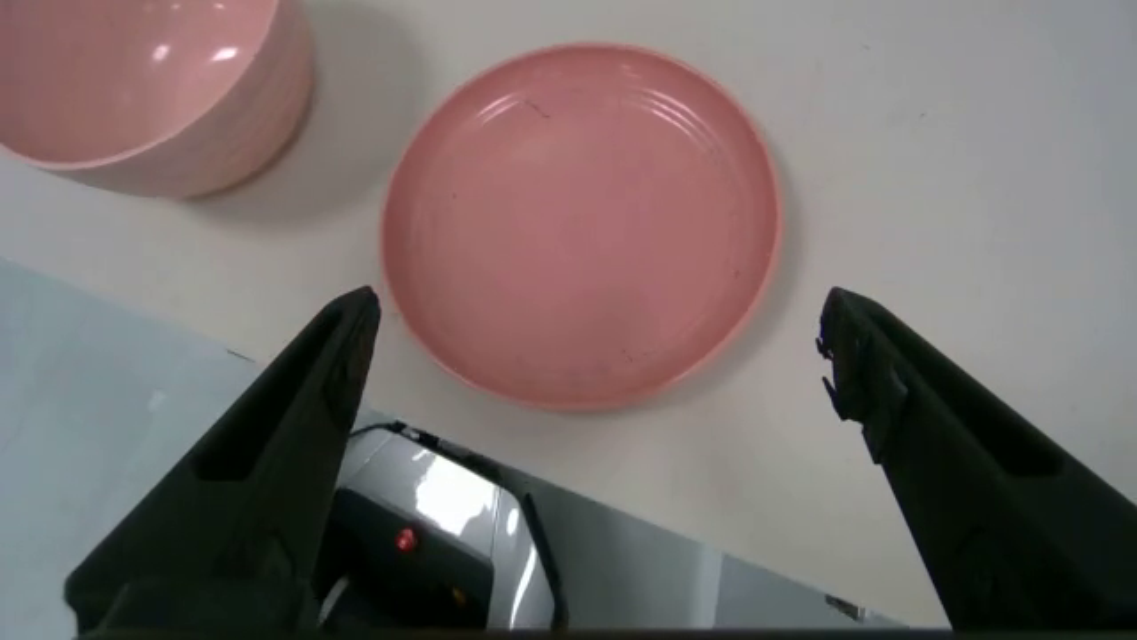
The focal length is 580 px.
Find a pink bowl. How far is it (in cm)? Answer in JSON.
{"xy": [155, 88], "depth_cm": 31.9}
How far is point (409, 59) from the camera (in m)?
0.303
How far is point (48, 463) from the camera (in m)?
1.160
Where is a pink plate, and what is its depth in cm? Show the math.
Pixel: (581, 219)
Edge pixels: (437, 360), (723, 93)
Apparent span = √((723 − 437)² + (360 − 93)²) = 391 px
True span ≈ 17.2 cm
Depth = focal length × true span / apparent span = 580 × 17.2 / 391 = 25.5 cm
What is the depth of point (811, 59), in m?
0.269
